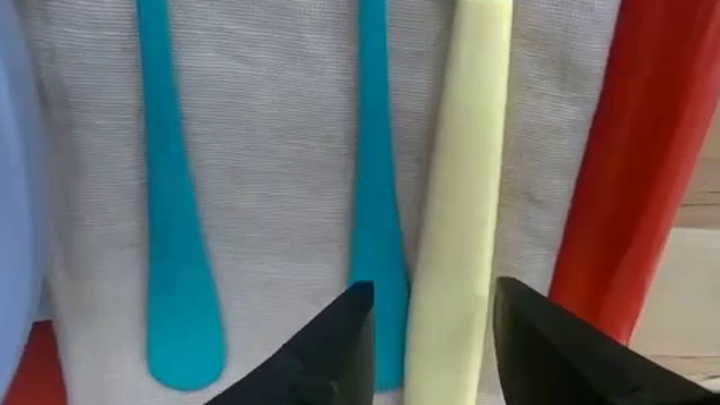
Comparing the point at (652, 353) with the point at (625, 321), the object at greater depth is the point at (652, 353).
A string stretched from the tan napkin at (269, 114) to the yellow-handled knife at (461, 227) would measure 1.9 inches.
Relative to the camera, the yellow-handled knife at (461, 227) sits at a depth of 4.4 inches.
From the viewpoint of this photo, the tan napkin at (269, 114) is 4.3 inches away.
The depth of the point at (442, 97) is 4.0 inches.
